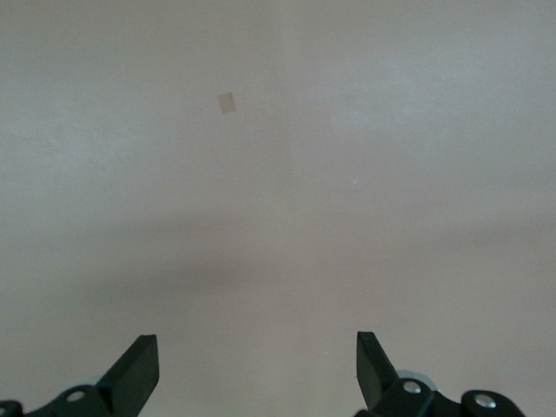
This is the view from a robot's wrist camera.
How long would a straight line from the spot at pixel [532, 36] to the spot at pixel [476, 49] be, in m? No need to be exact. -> 0.09 metres
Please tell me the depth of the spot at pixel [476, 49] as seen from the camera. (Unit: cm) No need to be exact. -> 52 centimetres
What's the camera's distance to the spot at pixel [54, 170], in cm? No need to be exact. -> 56 centimetres
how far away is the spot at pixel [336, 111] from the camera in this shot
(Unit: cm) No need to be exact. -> 54 centimetres
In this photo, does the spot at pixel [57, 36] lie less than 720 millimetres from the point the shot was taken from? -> yes
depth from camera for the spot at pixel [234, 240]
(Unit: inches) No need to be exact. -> 23 inches
